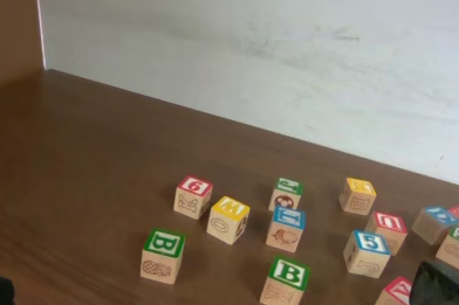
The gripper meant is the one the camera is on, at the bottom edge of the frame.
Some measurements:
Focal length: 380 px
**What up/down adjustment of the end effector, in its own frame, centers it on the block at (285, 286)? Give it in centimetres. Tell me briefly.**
It's 15 centimeters down.

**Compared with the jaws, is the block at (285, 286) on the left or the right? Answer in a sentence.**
In the photo, the block at (285, 286) is found to the right of the gripper.

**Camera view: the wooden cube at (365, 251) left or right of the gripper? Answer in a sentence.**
Compared with the jaws, the wooden cube at (365, 251) is off to the right.

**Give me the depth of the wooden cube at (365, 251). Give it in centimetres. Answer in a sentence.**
From the lens, the wooden cube at (365, 251) is about 35 centimeters away.

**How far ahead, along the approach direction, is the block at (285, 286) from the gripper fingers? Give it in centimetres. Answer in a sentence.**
Along where the gripper points, the separation between its tips and the block at (285, 286) is 15 centimeters.

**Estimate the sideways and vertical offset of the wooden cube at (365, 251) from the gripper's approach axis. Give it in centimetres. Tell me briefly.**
Go 15 centimeters to the right and 16 centimeters down.

